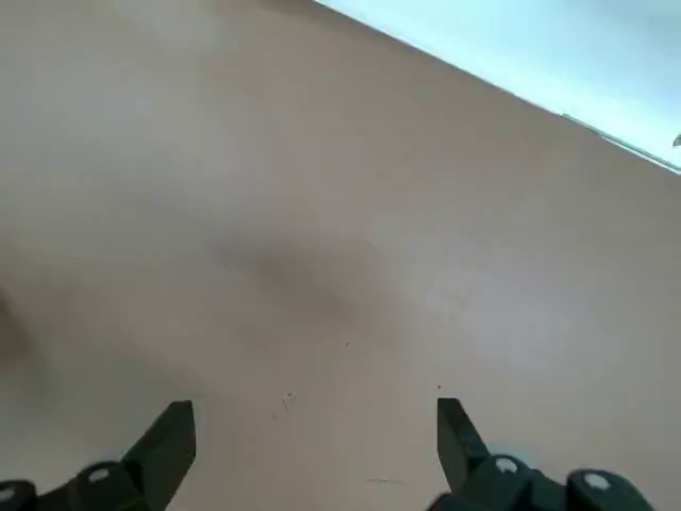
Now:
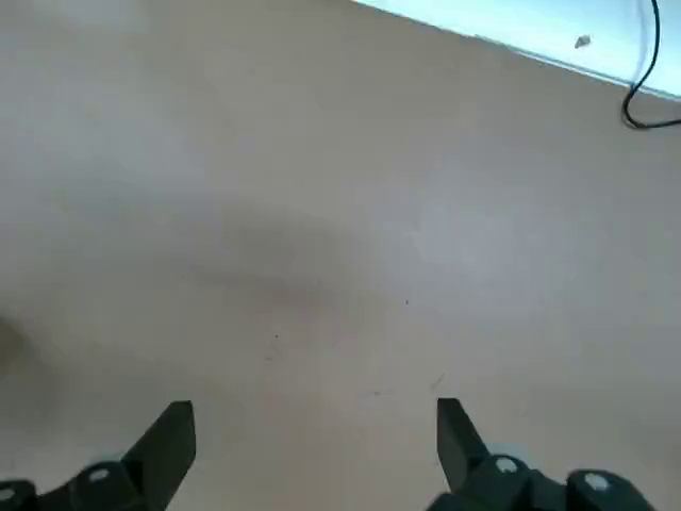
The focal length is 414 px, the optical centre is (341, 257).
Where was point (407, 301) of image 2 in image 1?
[435, 382]
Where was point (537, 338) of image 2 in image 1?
[576, 456]
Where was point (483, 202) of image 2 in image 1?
[540, 292]
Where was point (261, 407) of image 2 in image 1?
[252, 463]
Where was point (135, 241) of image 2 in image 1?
[161, 256]
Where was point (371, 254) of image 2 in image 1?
[406, 323]
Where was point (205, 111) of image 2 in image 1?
[263, 138]
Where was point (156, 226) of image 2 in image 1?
[187, 245]
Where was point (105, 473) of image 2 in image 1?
on the gripper
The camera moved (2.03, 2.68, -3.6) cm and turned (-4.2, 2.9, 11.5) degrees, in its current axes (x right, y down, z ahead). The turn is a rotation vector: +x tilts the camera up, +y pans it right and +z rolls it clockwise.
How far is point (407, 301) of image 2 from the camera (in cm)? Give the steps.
Same point in image 1: (435, 382)
Lens distortion: small
Without the rotation = (435, 382) rotated by (4.2, -2.9, -11.5) degrees = (431, 330)
Parallax in y = 330 - 301 = 29 px
Pixels from centre = 330 - 257 = 73 px
Depth = (focal length × move down - pixels from centre × move ahead) / parallax = (414 × 2.68 - 73 × (-3.6)) / 29 = (1109.52 - (-262.8)) / 29 = 1372.32 / 29 = 47.3 cm
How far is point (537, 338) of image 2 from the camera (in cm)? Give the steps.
Same point in image 1: (576, 456)
Lens distortion: small
Without the rotation = (576, 456) rotated by (4.2, -2.9, -11.5) degrees = (573, 370)
Parallax in x = 573 - 537 = 36 px
Pixels from centre = 573 - 341 = 232 px
Depth = (focal length × move right - pixels from centre × move ahead) / parallax = (414 × 2.03 - 232 × (-3.6)) / 36 = (840.42 - (-835.2)) / 36 = 1675.62 / 36 = 46.5 cm
